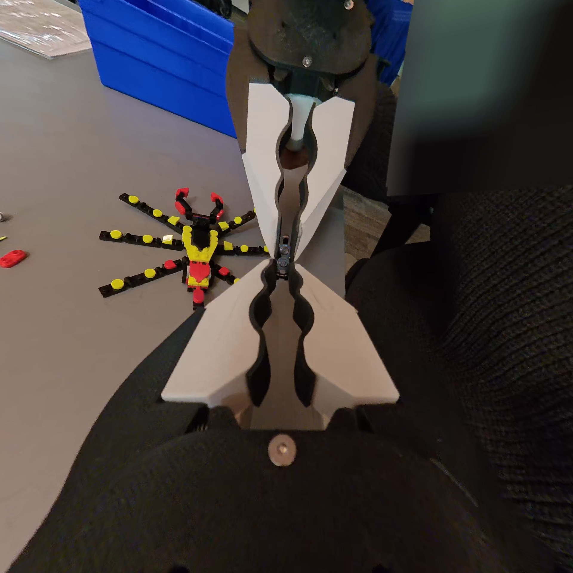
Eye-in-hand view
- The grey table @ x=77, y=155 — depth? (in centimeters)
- 25 cm.
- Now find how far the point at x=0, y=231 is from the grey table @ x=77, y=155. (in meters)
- 0.12 m.
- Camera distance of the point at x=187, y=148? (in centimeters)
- 34 cm.
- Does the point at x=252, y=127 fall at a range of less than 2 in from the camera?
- Nope.
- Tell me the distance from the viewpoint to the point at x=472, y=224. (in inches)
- 7 in.
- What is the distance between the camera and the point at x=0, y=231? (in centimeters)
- 18 cm.
